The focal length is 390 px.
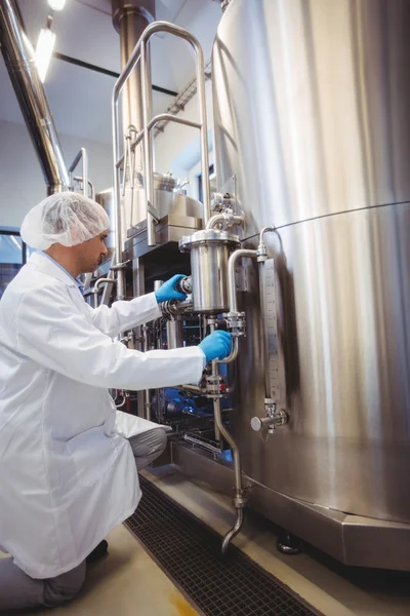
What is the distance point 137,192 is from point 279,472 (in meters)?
1.82

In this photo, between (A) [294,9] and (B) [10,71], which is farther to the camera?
(B) [10,71]

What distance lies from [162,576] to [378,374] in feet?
2.65

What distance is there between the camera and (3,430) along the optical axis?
1021 millimetres

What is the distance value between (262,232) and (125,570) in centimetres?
105

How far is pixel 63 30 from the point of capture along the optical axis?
3.36m

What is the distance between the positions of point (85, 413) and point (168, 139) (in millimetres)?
4078

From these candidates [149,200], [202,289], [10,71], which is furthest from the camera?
[10,71]

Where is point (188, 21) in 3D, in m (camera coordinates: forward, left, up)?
(3.25, 0.14, 2.36)

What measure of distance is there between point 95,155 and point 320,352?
4757 millimetres

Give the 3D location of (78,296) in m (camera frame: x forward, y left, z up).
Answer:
(1.24, 0.40, 0.04)

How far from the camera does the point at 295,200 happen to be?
108cm

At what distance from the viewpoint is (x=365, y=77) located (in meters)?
0.98

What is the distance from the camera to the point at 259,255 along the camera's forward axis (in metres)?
1.10

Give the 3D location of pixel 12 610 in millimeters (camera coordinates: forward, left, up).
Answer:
(1003, 489, -769)

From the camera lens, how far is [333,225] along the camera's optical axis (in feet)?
3.32

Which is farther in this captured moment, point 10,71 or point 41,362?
point 10,71

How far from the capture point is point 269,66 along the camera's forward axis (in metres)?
1.15

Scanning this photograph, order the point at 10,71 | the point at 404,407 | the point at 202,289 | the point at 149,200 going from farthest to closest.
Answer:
the point at 10,71, the point at 149,200, the point at 202,289, the point at 404,407

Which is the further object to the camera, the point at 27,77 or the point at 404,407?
the point at 27,77

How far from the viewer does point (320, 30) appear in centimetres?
105

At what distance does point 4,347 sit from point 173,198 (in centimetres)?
149

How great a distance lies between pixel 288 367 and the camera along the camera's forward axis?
1.10 metres
